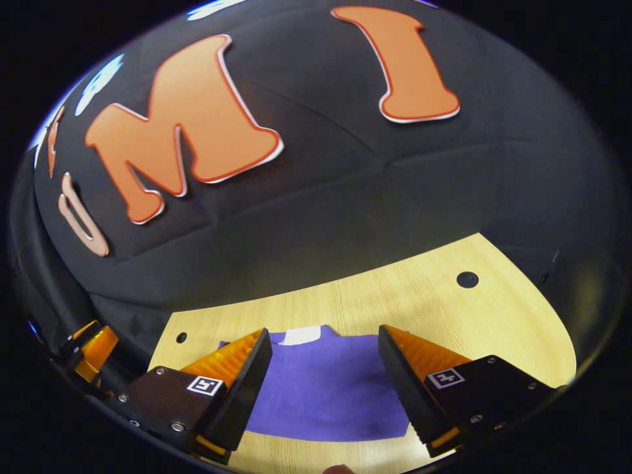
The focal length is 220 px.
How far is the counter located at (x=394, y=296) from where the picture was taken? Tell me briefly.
The scene depth at the counter located at (x=394, y=296) is 44.5cm.

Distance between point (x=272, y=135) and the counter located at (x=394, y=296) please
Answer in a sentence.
Measured in 3D, the distance from point (x=272, y=135) to the counter located at (x=394, y=296) is 43.9cm.

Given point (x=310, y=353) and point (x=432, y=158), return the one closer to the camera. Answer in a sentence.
Checking point (x=310, y=353) against point (x=432, y=158), the one with less depth is point (x=432, y=158).

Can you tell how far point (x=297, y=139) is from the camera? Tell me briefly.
The photo places point (x=297, y=139) at a depth of 28.8cm.

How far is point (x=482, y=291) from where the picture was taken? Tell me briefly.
The distance between the lens and point (x=482, y=291) is 34.3cm.

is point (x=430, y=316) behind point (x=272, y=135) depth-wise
yes

